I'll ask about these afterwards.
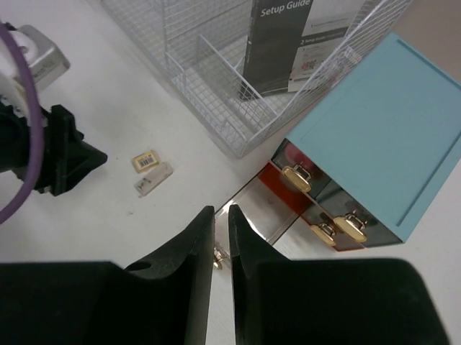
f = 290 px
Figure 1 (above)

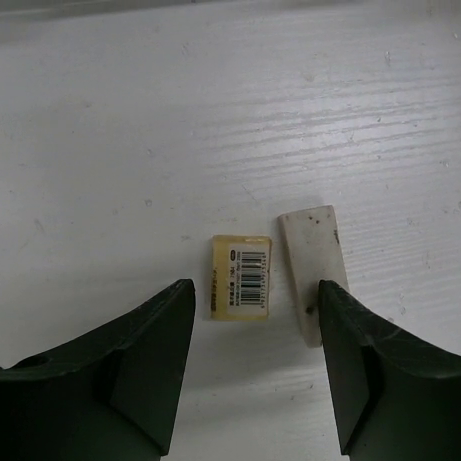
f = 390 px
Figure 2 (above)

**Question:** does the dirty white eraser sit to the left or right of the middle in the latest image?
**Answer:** Right.

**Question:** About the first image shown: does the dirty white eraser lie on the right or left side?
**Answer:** Left.

